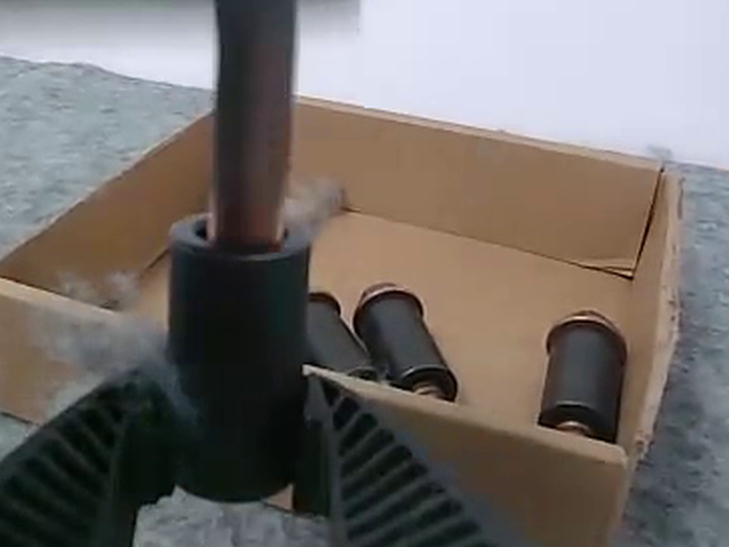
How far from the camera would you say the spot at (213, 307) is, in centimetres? 11.1
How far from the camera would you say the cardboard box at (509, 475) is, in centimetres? 18.7
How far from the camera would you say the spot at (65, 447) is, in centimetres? 10.3
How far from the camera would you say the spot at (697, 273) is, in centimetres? 32.4
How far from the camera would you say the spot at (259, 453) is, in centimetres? 12.0
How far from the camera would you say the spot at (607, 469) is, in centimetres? 17.7
